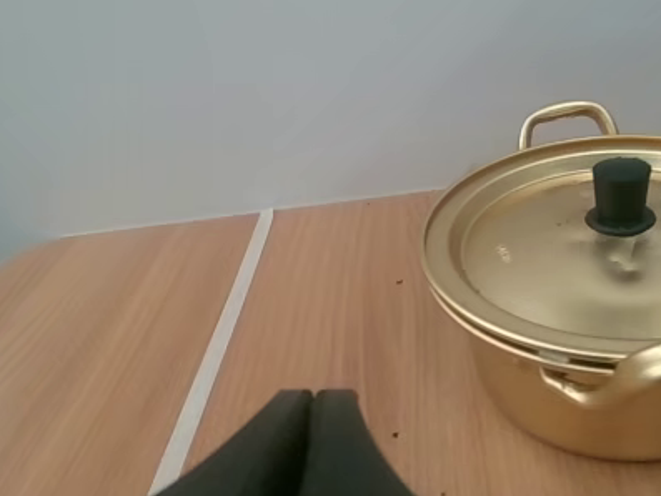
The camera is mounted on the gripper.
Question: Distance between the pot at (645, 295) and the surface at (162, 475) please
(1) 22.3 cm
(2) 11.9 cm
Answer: (1) 22.3 cm

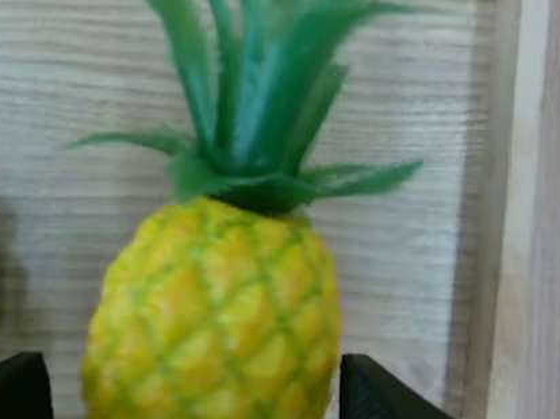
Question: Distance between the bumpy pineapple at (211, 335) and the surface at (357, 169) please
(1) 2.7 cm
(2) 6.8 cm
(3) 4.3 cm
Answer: (2) 6.8 cm

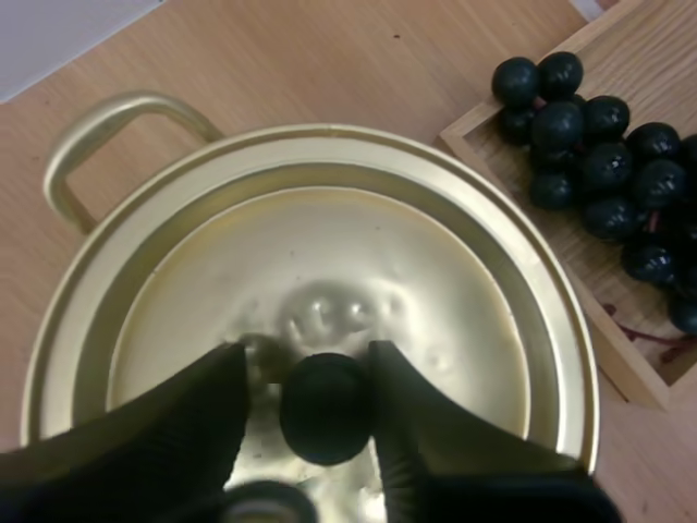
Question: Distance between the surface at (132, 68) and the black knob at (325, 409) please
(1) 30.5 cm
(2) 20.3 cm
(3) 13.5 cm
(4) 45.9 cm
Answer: (2) 20.3 cm

